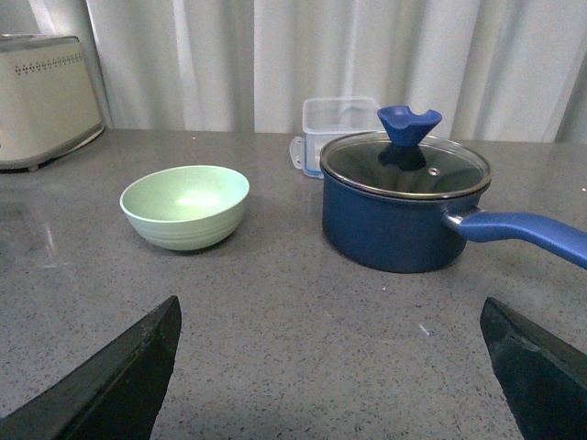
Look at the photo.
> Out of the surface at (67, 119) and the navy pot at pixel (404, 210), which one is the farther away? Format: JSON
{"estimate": "surface at (67, 119)"}
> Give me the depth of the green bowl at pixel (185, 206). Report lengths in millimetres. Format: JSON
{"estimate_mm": 447}
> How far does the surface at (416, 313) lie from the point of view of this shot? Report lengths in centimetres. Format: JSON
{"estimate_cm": 31.6}
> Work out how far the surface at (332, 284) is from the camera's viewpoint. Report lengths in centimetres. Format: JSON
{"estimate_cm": 34.9}
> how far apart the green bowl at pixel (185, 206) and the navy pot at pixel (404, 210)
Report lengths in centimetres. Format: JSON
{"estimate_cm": 26.3}
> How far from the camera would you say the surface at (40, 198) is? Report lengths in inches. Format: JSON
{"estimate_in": 19.9}
